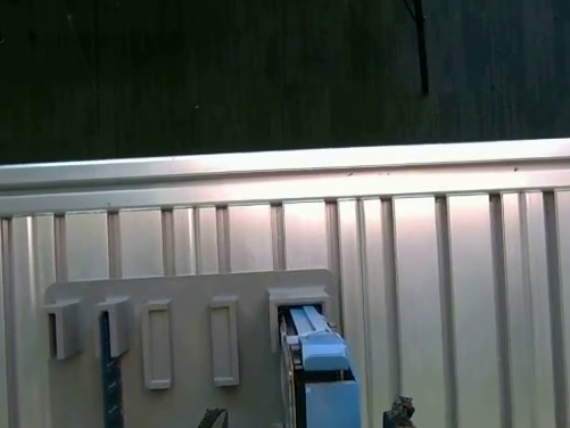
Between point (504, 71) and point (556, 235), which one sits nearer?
point (556, 235)

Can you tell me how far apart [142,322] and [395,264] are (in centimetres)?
18.2

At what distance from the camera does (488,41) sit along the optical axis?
1.202m

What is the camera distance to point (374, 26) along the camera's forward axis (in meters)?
1.192

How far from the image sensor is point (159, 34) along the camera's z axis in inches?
46.33

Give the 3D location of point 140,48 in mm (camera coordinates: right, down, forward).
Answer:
(-374, -428, 1173)

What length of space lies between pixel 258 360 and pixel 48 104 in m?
1.110

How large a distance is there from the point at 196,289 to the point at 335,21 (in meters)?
1.055

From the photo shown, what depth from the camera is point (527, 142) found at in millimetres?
331

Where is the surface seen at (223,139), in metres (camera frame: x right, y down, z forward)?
(-0.157, -0.190, 1.159)

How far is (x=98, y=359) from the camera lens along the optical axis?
30.8 cm

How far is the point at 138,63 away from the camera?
117.1 cm

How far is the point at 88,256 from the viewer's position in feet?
1.051

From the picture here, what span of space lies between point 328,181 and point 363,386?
0.490 feet

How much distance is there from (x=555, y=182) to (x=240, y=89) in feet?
3.102

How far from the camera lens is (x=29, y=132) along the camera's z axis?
1.159 meters

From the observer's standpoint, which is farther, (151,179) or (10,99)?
(10,99)

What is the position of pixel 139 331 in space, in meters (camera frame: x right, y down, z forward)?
(-0.102, 0.082, 0.309)

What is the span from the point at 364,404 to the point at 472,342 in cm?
9.0

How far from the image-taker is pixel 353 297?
0.322 m
